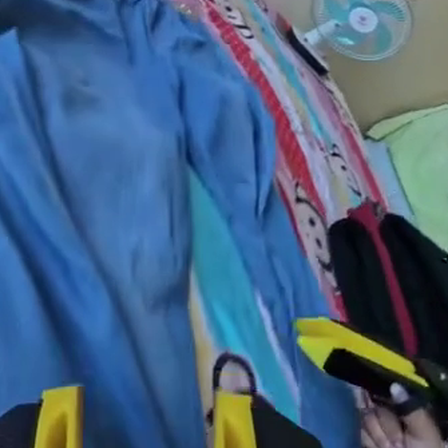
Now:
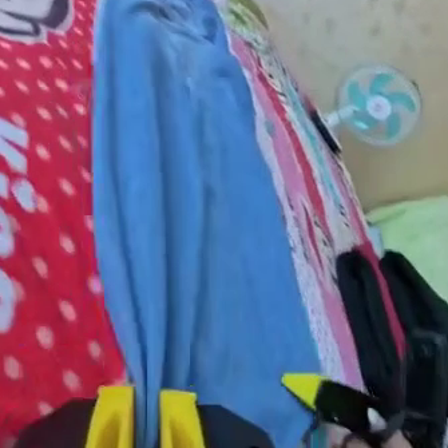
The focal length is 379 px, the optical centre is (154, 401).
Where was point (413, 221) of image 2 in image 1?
[422, 132]
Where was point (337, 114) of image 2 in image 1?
[317, 31]
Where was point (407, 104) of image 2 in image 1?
[394, 13]
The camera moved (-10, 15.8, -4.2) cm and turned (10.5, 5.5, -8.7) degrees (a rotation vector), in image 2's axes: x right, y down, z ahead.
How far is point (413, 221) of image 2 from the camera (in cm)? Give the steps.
Same point in image 1: (422, 132)
Lens distortion: too large to triangulate
Estimated depth ≈ 182.5 cm
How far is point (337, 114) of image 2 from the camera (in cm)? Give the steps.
Same point in image 1: (317, 31)
Lens distortion: too large to triangulate
Estimated depth ≈ 120.9 cm
